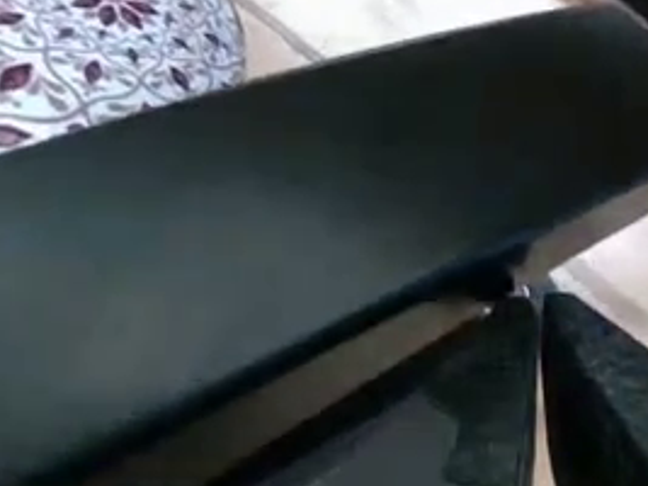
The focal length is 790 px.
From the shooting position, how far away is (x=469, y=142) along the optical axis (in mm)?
97

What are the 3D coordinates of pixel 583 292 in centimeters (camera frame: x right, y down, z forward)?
(6.0, 1.2, 17.8)

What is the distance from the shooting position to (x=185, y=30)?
0.109 meters

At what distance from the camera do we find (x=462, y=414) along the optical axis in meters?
0.070

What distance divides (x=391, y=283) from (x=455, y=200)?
0.014m

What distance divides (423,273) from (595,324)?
0.021m

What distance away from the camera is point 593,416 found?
7.4 centimetres

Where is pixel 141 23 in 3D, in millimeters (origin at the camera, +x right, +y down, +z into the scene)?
(-23, -28, 105)

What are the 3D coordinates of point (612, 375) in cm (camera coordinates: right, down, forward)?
(2.8, 1.3, 7.5)

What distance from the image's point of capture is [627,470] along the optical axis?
0.210 ft

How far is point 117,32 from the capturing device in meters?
0.102

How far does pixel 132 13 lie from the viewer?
10.5 cm

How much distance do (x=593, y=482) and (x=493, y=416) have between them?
0.051 ft

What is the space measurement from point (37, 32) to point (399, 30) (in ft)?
0.417

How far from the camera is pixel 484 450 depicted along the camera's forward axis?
2.48 inches

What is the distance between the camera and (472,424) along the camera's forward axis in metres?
0.068
